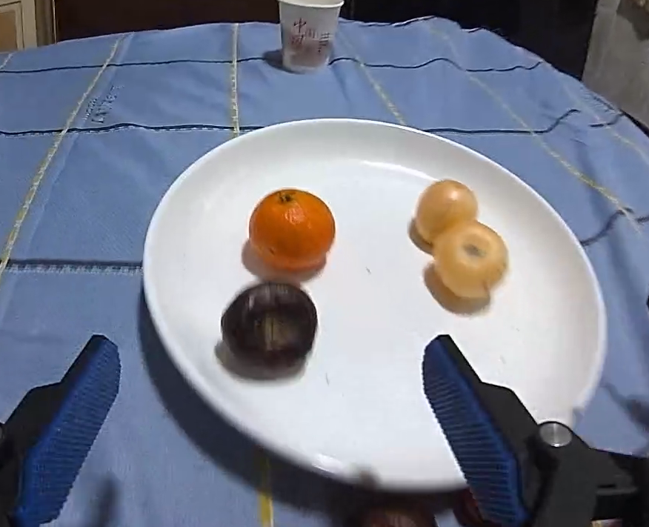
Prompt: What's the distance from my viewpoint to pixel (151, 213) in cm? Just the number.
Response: 28.4

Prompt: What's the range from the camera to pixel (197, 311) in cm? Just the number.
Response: 21.1

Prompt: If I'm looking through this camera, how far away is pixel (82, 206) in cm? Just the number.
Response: 27.8

